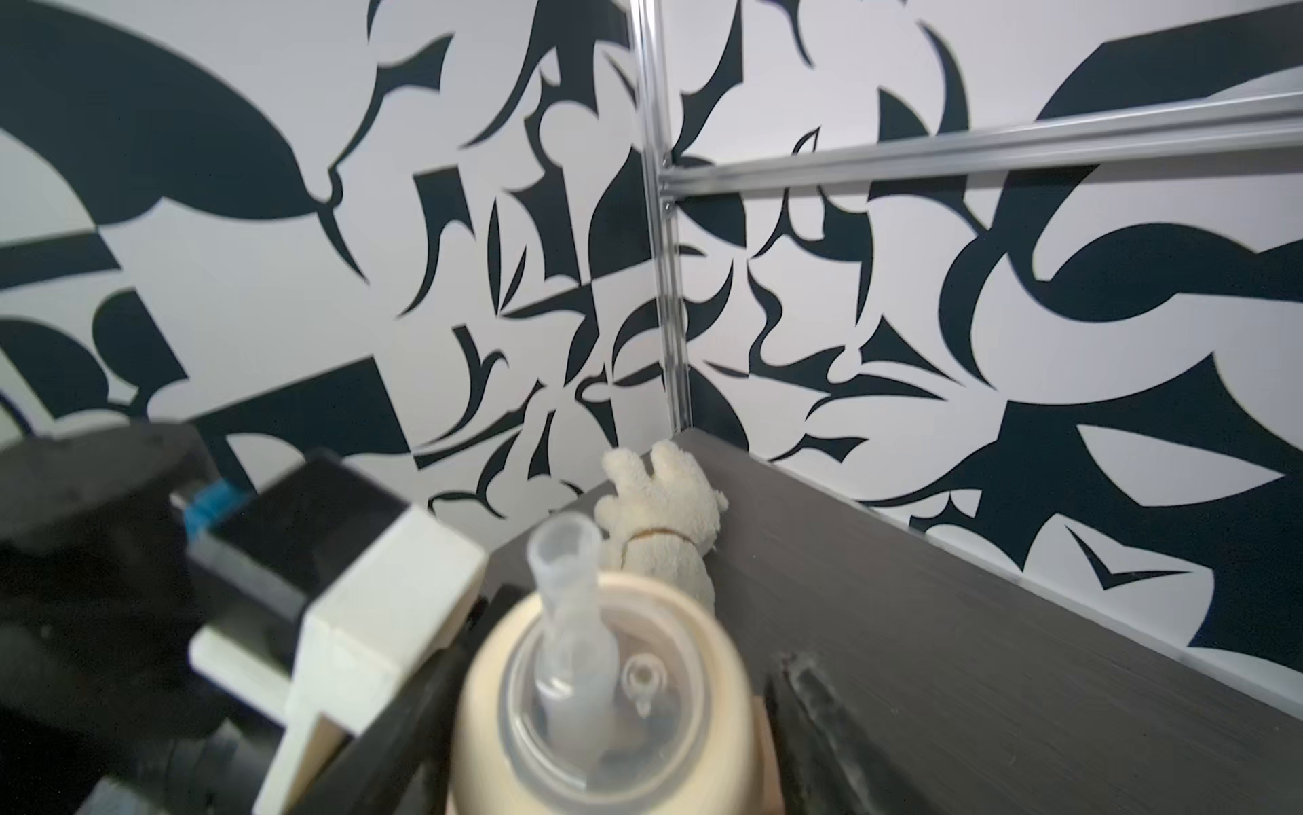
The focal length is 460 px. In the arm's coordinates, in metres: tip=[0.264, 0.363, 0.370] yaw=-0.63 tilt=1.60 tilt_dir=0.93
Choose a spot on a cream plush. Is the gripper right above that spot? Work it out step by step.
Cream plush: at (658, 519)
Where the gripper would land: (630, 671)
Offset right in the image ≈ -0.012 m (as if seen from straight overhead; perspective puts the point's pixel right of the landing spot)
Offset up in the image ≈ 0.360 m
Image right, in the arm's axes = (cos(yaw), sin(yaw)) = (cos(-0.63), sin(-0.63)) = (0.808, -0.589)
Image up, in the arm's axes = (-sin(yaw), cos(yaw)) = (0.589, 0.808)
Move = offset right × image right + offset up × image up = -0.012 × (0.808, -0.589) + 0.360 × (0.589, 0.808) = (0.202, 0.298) m
Goal = tip + move = (0.264, 0.363) + (0.202, 0.298) = (0.466, 0.661) m
Distance to move = √(0.202² + 0.298²) = 0.360 m
Lined up (within 0.02 m)? 0.360 ≥ 0.02, so no
